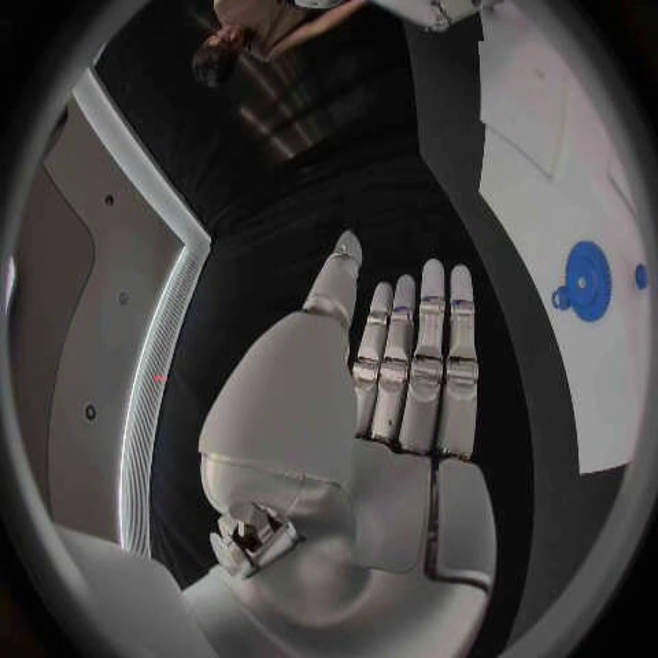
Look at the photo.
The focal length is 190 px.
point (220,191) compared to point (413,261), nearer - point (413,261)
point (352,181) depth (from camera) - 0.967 m
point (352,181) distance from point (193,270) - 1.431 m
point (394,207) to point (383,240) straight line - 0.181 m
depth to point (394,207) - 0.792 m
